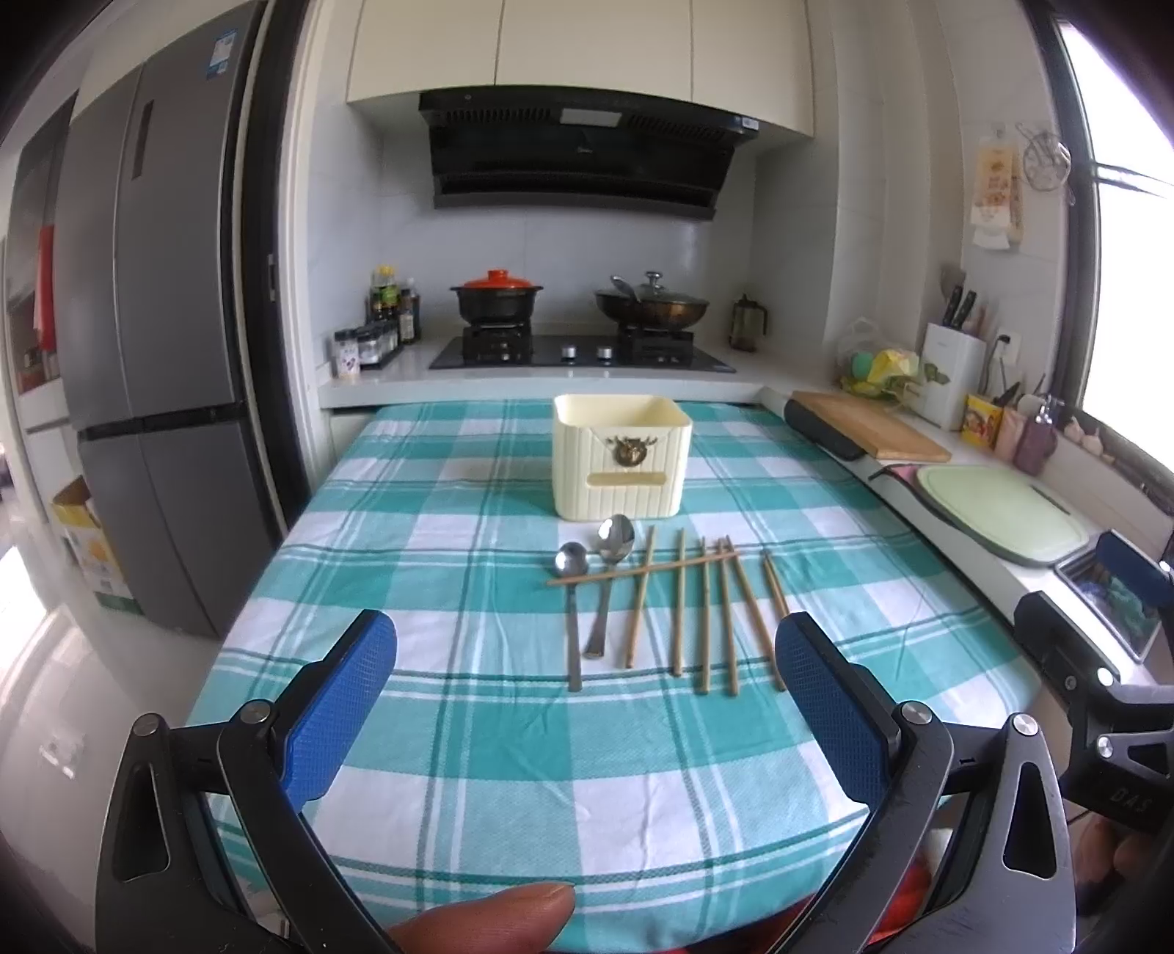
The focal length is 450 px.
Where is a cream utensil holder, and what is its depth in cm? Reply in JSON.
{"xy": [621, 448], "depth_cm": 52.2}
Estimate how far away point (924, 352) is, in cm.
88.1
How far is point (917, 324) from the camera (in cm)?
88.4
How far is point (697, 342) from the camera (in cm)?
149.3
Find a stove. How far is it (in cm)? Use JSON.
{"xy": [511, 346], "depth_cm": 113.3}
